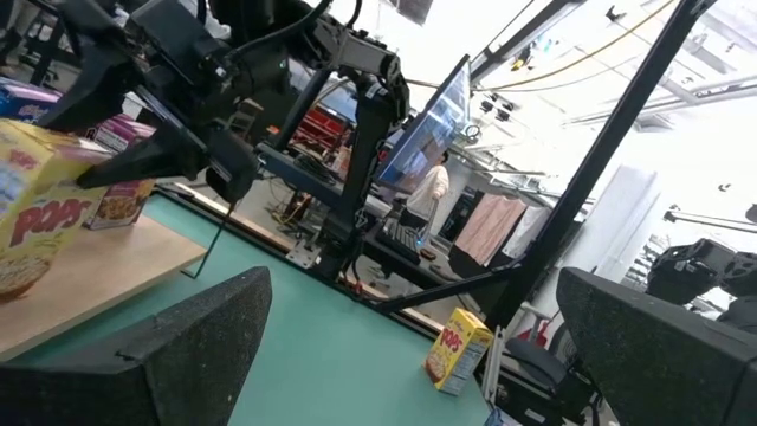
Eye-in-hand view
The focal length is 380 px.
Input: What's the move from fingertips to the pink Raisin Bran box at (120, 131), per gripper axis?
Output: left: 300 mm, then up: 1 mm, then forward: 327 mm
